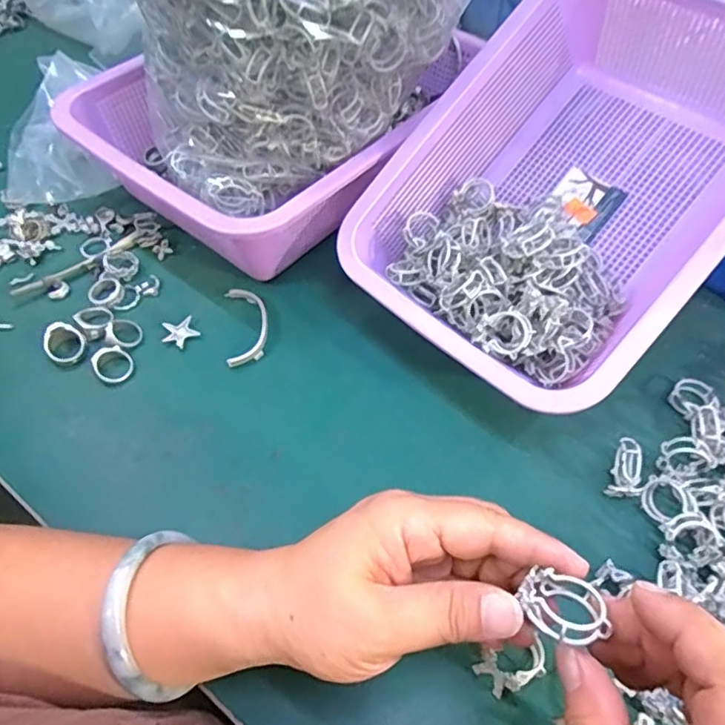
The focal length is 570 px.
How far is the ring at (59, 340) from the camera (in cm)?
37.8
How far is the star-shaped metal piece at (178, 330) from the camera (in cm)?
39.1
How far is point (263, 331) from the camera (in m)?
0.39
